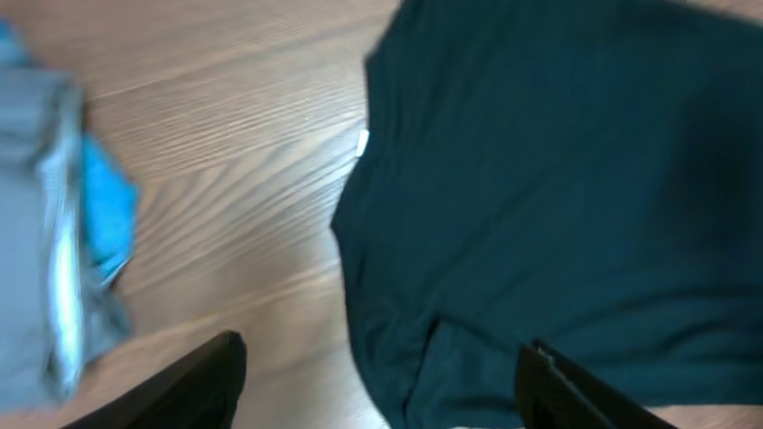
| fingertips nearer the shirt at (560, 179) or the grey trousers at (35, 249) | The grey trousers. |
